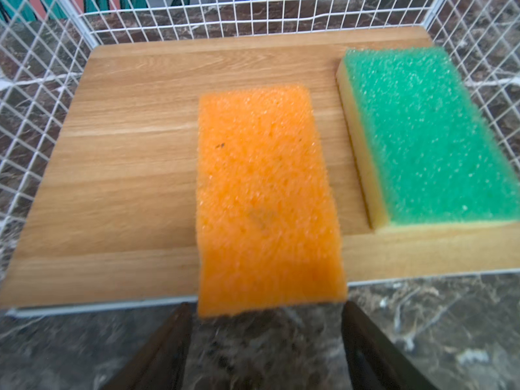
Question: Relative distance to fingertips: is the orange sponge at (268, 202) or the green sponge at (432, 135) closer?
Answer: the orange sponge

